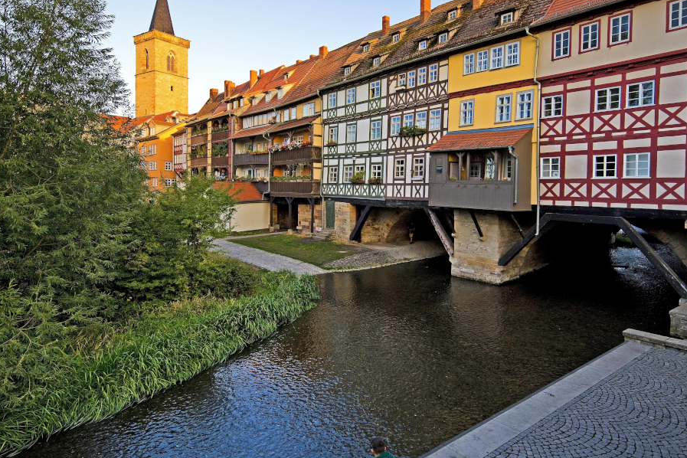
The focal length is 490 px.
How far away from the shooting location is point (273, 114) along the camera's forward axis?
33821 millimetres

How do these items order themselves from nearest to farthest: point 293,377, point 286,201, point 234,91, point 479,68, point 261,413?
point 261,413 < point 293,377 < point 479,68 < point 286,201 < point 234,91

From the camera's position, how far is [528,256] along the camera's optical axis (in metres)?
20.4

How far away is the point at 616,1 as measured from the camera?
14841mm

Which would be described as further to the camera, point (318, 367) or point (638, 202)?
point (638, 202)

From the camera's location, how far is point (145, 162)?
14.5 metres

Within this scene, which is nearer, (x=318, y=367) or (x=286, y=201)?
(x=318, y=367)

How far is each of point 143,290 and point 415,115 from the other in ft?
44.9

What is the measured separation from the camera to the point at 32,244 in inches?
353

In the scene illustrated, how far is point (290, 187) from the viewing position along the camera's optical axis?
101ft

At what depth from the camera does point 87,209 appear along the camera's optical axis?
32.2 feet

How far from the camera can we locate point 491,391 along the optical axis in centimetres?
957

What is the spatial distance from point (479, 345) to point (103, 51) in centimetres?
1105

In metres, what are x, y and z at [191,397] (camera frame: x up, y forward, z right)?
(-3.34, 9.30, -3.04)

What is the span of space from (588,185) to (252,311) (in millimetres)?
11114

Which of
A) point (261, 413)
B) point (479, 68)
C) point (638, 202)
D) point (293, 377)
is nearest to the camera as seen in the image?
point (261, 413)

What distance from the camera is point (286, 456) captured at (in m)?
7.20

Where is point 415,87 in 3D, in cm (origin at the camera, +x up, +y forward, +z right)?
(610, 2170, 306)

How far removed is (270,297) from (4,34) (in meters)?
9.17

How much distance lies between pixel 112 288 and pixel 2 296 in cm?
691

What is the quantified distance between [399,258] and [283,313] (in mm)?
11139

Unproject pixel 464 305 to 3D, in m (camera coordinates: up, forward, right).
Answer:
(-2.54, 16.36, 3.97)

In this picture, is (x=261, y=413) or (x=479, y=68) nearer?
(x=261, y=413)
